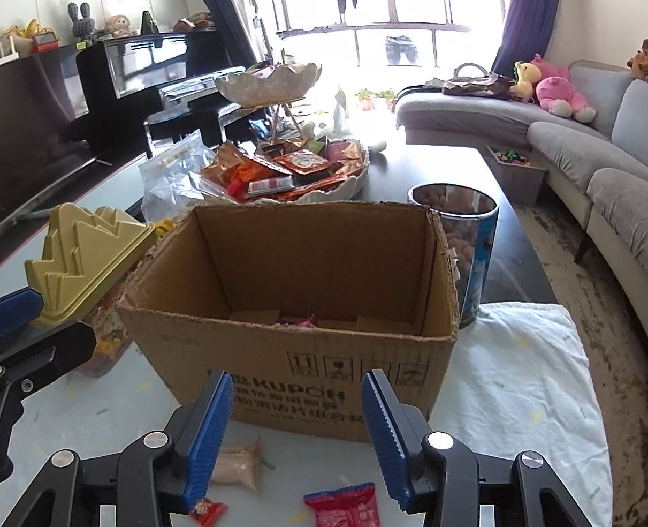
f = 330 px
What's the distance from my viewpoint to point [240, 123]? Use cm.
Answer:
212.7 cm
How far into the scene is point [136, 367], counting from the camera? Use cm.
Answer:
33.6 cm
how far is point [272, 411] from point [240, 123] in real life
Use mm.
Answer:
2249 mm
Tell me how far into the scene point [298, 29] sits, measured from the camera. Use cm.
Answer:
334.2 cm
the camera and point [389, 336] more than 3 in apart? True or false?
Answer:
true
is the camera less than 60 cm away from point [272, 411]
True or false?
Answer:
true
